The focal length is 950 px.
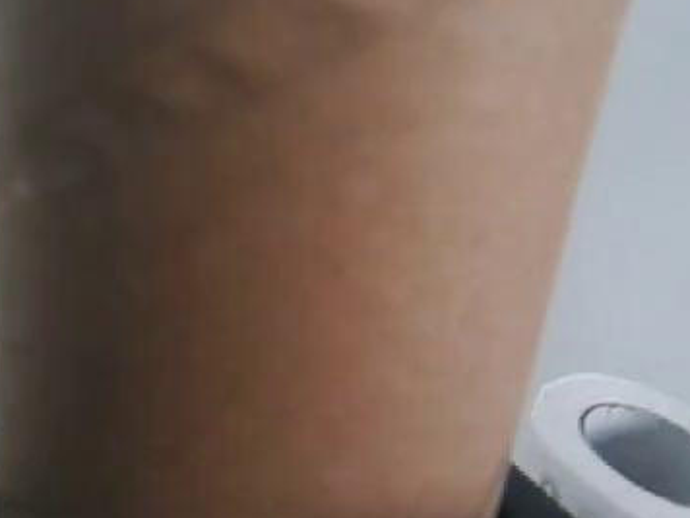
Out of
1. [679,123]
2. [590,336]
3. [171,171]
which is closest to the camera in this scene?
[171,171]

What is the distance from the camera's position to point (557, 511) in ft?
0.325

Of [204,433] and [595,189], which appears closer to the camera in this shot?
[204,433]

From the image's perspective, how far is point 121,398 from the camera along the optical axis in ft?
0.227

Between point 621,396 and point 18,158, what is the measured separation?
0.302 meters

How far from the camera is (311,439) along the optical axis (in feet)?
0.233

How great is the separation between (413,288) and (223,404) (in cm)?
1.6

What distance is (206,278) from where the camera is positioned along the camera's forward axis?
2.52 inches

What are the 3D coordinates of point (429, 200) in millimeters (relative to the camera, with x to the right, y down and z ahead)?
(6, -4, 66)

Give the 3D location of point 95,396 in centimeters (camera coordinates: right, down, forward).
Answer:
(-1.9, 1.0, 7.0)

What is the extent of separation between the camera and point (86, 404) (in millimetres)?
71

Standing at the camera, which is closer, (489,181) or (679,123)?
(489,181)

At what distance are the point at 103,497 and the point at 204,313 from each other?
0.064ft

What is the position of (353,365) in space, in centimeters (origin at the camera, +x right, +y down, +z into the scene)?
(0.1, 0.8, 6.9)

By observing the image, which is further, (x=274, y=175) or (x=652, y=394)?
(x=652, y=394)

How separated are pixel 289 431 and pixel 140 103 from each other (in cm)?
2.6

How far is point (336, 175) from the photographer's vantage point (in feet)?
0.203

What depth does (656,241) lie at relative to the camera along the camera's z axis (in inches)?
20.83

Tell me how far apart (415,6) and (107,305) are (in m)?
0.029

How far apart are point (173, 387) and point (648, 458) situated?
0.924 feet

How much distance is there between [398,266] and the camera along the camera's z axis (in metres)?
0.067

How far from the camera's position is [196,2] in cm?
5.6

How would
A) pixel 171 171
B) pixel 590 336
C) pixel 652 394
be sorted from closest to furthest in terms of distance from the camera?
1. pixel 171 171
2. pixel 652 394
3. pixel 590 336
